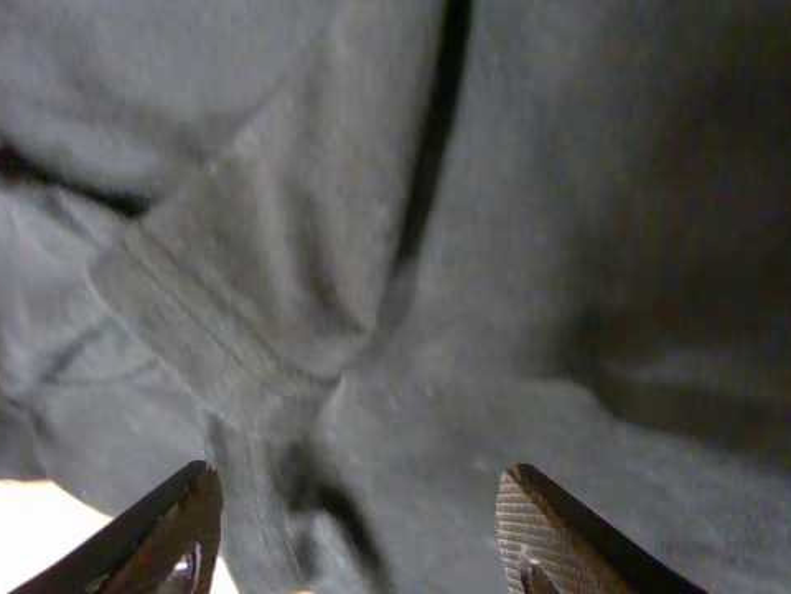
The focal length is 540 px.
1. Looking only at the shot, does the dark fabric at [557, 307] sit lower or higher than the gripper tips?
higher
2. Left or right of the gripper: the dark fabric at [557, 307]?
right
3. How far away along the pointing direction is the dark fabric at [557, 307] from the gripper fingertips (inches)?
1.7
